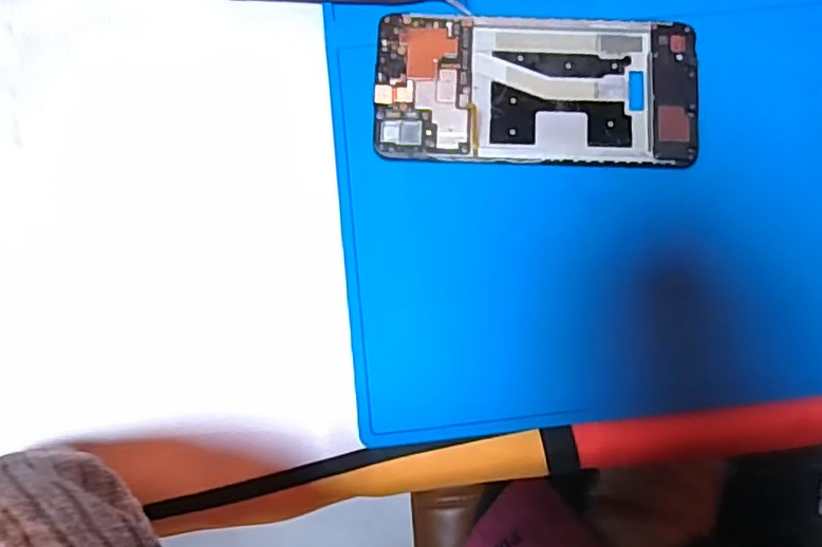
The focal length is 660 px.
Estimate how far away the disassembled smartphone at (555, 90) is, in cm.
30.9
